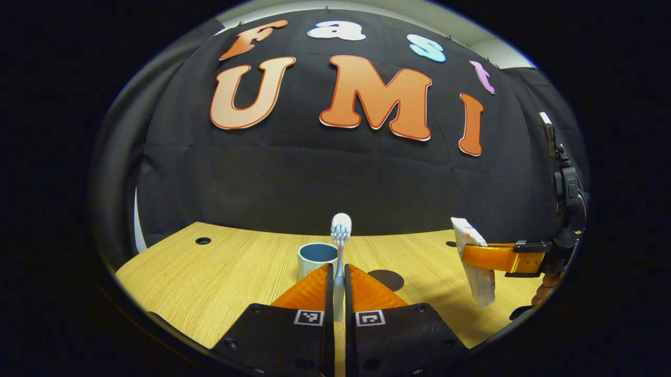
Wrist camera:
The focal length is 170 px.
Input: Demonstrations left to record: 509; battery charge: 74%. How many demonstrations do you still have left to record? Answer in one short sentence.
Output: There are 509 demonstrations left to record.
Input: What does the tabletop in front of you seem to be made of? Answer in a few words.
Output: Light-coloured wood or wood laminate.
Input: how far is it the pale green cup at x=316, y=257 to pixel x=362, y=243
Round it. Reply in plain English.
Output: About 24 centimetres apart.
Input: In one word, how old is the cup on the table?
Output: I can't tell how old the cup is from a photo.
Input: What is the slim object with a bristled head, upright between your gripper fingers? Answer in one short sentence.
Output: It is a toothbrush.
